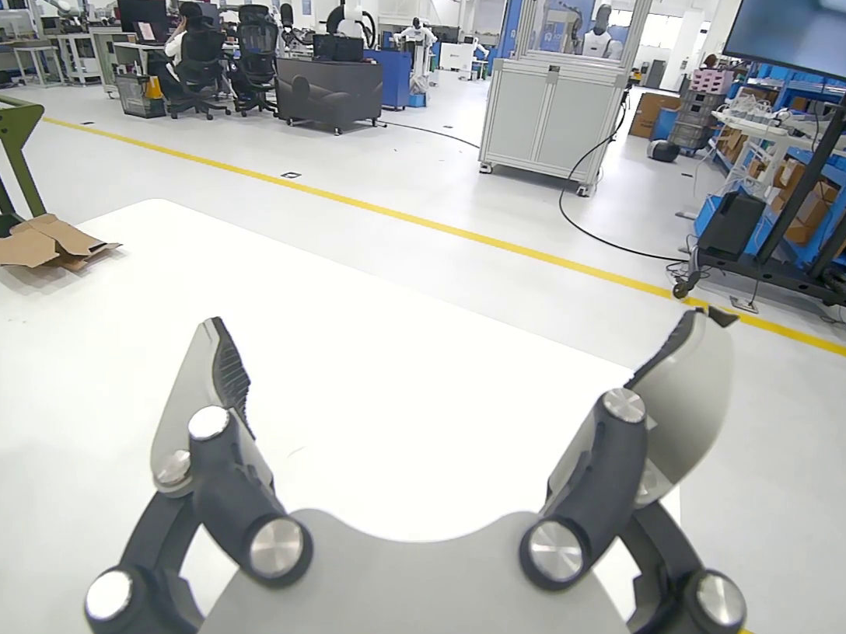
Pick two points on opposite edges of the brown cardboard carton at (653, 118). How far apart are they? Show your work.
Real span: about 58.9 cm
Opposite edges: (647, 137), (662, 94)
Span in the image = sqrt((662 - 647)^2 + (137 - 94)^2) = 46 px
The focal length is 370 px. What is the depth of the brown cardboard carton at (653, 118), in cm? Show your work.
Distance from the camera = focal length * real span / span in the image = 370 * 58.9 / 46 = 473.8 cm
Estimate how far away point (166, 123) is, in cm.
315.0
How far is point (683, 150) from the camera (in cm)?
492.7
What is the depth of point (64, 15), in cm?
303.0
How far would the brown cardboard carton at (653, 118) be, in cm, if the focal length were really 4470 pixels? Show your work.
Distance from the camera = focal length * real span / span in the image = 4470 * 58.9 / 46 = 5723.5 cm
